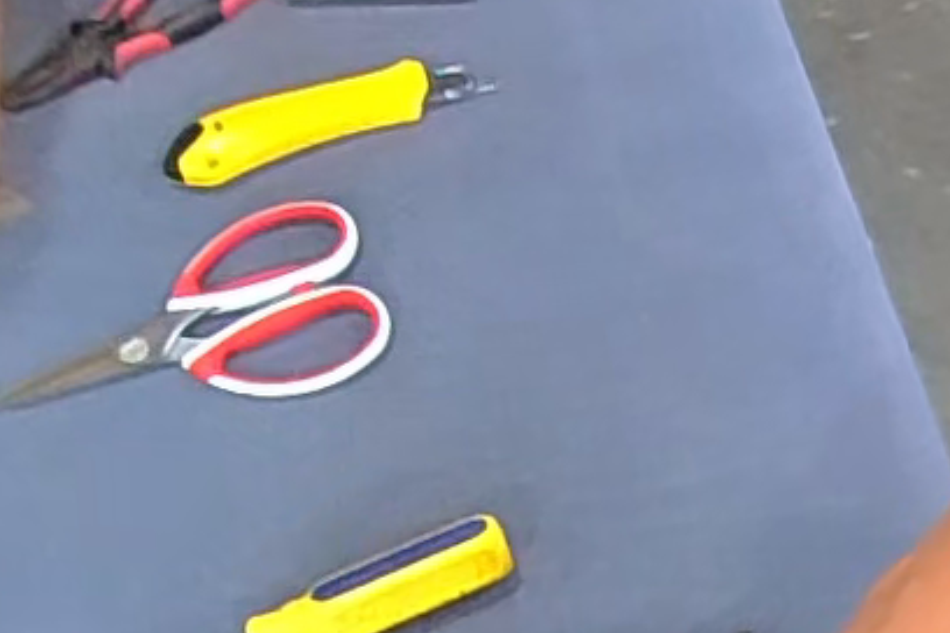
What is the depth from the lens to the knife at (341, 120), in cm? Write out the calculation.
Opposite edges: (164, 170), (470, 73)
True span across the view ≈ 16.7 cm
Span in the image = √((470 − 164)² + (170 − 73)²) = 321 px
Focal length ≈ 1310 px
Distance from the camera = focal length × true span ÷ span in the image = 1310 × 16.7 ÷ 321 = 68.2 cm
